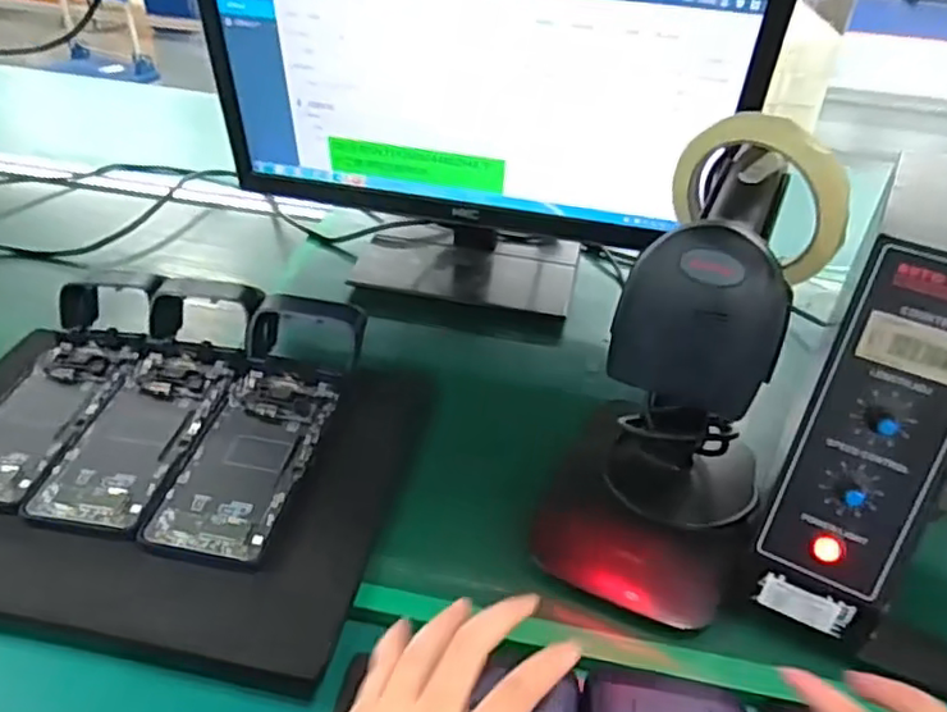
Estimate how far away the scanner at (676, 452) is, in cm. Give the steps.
Opposite edges: (783, 159), (608, 603)
Physical size across the view ~ 26.9 cm
Size in pixels = sqrt((783 - 608)**2 + (603 - 159)**2) = 477 px
Focal length ~ 740 px
Distance from the camera = focal length * physical size / size in pixels = 740 * 26.9 / 477 = 41.7 cm
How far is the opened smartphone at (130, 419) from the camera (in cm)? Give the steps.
Opposite edges: (219, 280), (77, 524)
Physical size across the view ~ 20.3 cm
Size in pixels = sqrt((219 - 77)**2 + (524 - 280)**2) = 282 px
Distance from the camera = focal length * physical size / size in pixels = 740 * 20.3 / 282 = 53.3 cm
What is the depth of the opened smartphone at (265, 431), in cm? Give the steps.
Opposite edges: (325, 300), (196, 555)
Physical size across the view ~ 19.6 cm
Size in pixels = sqrt((325 - 196)**2 + (555 - 300)**2) = 286 px
Distance from the camera = focal length * physical size / size in pixels = 740 * 19.6 / 286 = 50.7 cm
